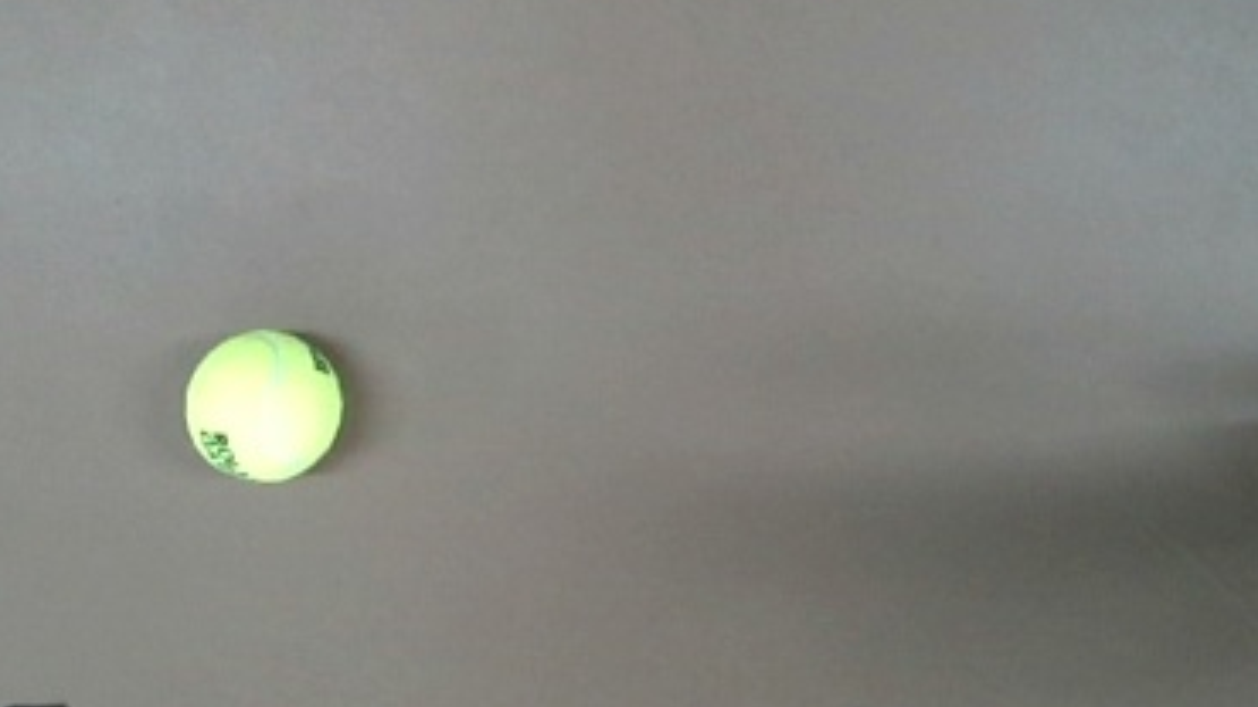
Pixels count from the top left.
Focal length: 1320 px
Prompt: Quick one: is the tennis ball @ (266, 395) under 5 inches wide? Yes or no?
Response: Yes.

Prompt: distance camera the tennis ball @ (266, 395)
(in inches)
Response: Around 22.3 inches.

